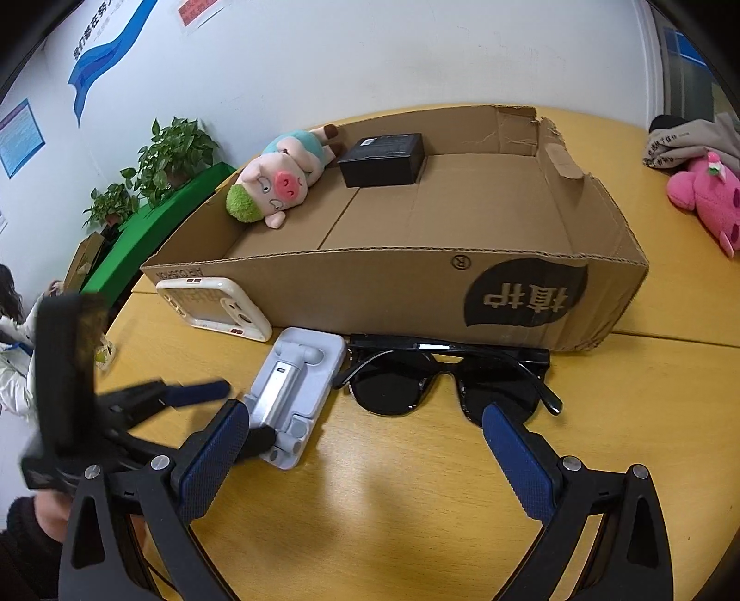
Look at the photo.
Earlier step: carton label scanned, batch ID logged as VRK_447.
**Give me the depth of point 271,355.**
221 millimetres

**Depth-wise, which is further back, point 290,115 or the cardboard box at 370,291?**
point 290,115

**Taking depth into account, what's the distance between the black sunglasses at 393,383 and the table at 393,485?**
67 millimetres

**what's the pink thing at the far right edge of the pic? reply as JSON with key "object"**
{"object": "plush toy"}

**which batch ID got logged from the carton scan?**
The logged batch ID was VRK_447.

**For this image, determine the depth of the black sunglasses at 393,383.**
185 millimetres

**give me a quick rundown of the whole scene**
A gripper is over a yellow wood-look table with an open cardboard box holding a pig plush and a small black box. In front of the carton are sunglasses, a grey-white tray-like item and a white-framed object leaning on the side. Another gripper is at the left, with green plants and a pale wall behind.

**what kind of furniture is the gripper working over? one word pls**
Table

